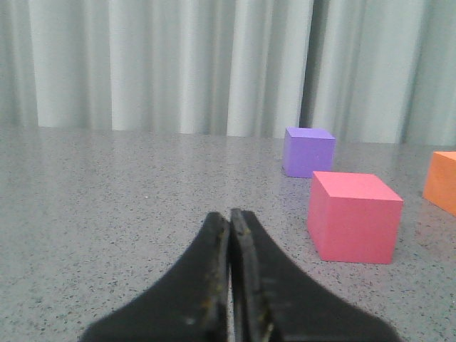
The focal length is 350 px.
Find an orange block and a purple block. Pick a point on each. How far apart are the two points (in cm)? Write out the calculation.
Orange block: pixel (439, 192), depth ≈ 42.9 cm
Purple block: pixel (308, 146), depth ≈ 48.5 cm
Gap across the image ≈ 15.7 cm
Depth gap = 48.5 - 42.9 = 5.6 cm
Straight-line distance = √(gap across the image² + depth gap²) = √(15.7² + 5.6²) = 16.7 cm
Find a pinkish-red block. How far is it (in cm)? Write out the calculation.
Position in the image: (353, 219)
Edge pixels: (308, 214), (399, 220)
Size in the image = √((399 - 308)² + (220 - 214)²) = 91 px
True size ≈ 8.1 cm
Distance from the camera = focal length · true size / size in the image = 350 · 8.1 / 91 = 31.2 cm
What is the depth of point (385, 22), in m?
0.675
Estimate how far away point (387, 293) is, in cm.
26.6
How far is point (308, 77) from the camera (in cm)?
71.4
